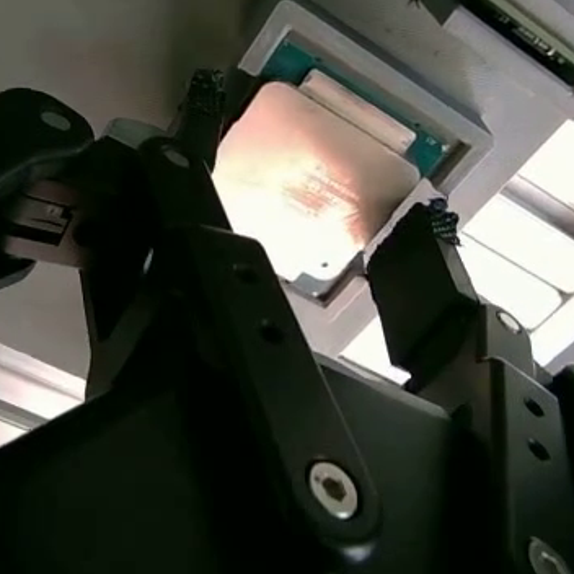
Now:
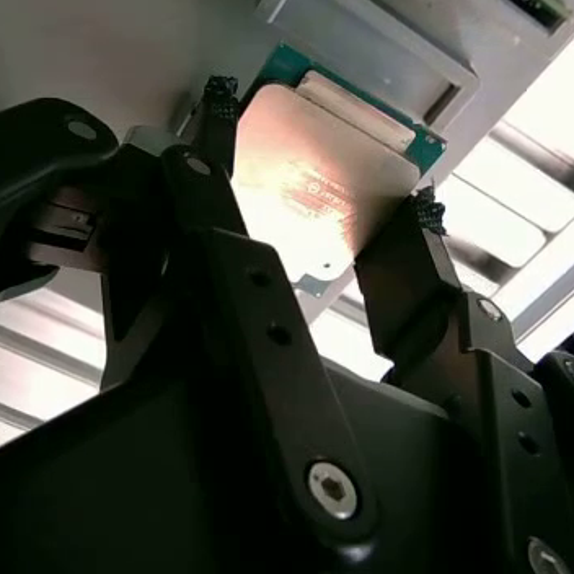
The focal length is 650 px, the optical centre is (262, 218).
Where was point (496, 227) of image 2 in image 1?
[507, 286]
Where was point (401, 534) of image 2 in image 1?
on the gripper
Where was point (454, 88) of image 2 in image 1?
[464, 146]
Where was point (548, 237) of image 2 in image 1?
[564, 297]
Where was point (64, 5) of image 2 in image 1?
[26, 54]
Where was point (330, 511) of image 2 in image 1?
on the gripper
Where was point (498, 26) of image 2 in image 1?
[513, 77]
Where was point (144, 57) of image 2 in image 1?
[117, 110]
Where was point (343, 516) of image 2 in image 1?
on the gripper
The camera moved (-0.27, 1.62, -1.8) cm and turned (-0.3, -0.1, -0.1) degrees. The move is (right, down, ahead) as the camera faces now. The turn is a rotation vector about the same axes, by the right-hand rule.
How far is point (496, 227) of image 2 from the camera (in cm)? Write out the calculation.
In image 1: (507, 286)
Lens distortion: small
With the camera's turn undone = (507, 286) rotated by (0.3, 0.1, 0.1) degrees = (508, 283)
Disparity in y = 283 − 227 = 56 px
Pixels from centre = 283 − 218 = 65 px
Depth = (focal length × move down − pixels from centre × move ahead) ÷ disparity = (650 × 1.62 − 65 × (-1.8)) ÷ 56 = (1053 − (-117)) ÷ 56 = 1170 ÷ 56 = 20.9 cm
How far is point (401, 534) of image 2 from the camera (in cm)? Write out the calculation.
In image 1: it moves with the camera, so can't triangulate
Estimated depth ≈ 6.7 cm
